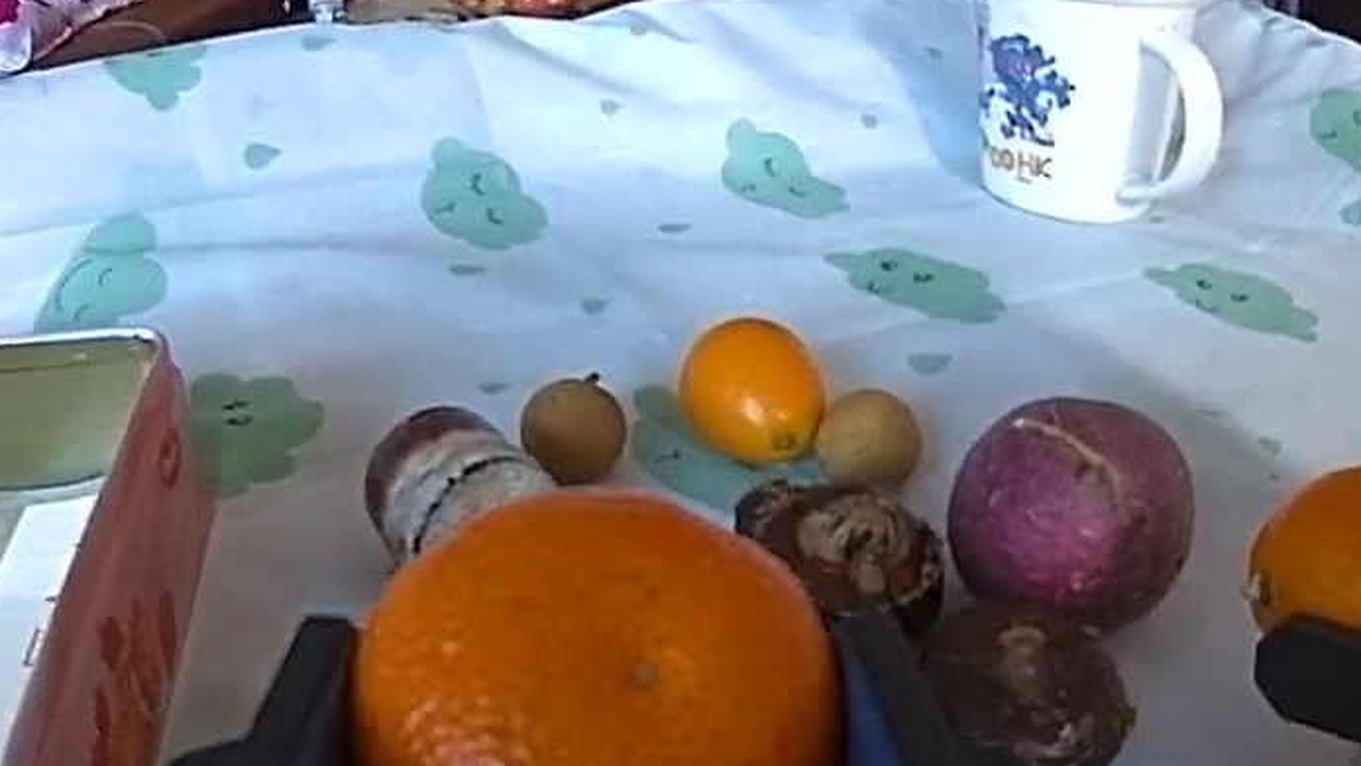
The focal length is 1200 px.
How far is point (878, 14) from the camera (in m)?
0.54
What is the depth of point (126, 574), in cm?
20.9
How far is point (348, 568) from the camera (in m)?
0.26
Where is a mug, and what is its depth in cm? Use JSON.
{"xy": [1094, 75], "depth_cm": 41.3}
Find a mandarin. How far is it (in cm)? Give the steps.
Position in the image: (592, 704)
Opposite edges: (352, 725), (841, 725)
Apparent span = 841 − 352 = 489 px
True span ≈ 4.3 cm
Depth = focal length × true span ÷ apparent span = 1200 × 4.3 ÷ 489 = 10.6 cm
